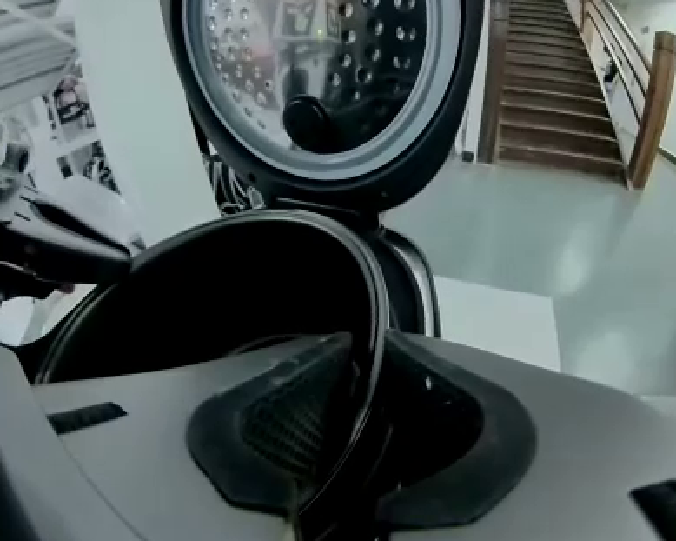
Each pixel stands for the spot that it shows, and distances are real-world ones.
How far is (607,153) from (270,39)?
2814 mm

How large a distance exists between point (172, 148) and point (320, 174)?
2.580ft

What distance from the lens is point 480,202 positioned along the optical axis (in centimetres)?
156.6

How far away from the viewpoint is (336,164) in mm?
198

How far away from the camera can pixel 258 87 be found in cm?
18.0

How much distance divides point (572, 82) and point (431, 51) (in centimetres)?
328.0

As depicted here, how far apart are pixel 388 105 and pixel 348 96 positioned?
30 mm

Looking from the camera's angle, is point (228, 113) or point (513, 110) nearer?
point (228, 113)

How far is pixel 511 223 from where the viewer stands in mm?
1391

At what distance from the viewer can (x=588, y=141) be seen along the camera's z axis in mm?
1511

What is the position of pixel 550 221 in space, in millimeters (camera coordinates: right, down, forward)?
(1331, -246, 1331)

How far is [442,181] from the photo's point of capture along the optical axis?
1.800 m

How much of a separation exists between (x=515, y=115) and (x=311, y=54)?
8.607ft

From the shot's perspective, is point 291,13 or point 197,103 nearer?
point 291,13

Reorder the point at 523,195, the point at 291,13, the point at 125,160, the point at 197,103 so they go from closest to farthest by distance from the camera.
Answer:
the point at 291,13, the point at 197,103, the point at 125,160, the point at 523,195

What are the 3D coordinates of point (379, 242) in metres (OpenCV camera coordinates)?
(0.033, -0.022, 0.208)

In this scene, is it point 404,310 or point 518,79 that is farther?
point 518,79

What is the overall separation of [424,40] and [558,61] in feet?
11.600

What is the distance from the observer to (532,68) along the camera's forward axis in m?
1.791

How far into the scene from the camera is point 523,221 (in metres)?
1.381

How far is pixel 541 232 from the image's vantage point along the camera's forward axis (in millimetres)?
1300

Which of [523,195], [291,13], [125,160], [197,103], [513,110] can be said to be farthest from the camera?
[513,110]

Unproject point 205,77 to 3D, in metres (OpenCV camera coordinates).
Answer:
(-0.129, -0.169, 0.188)
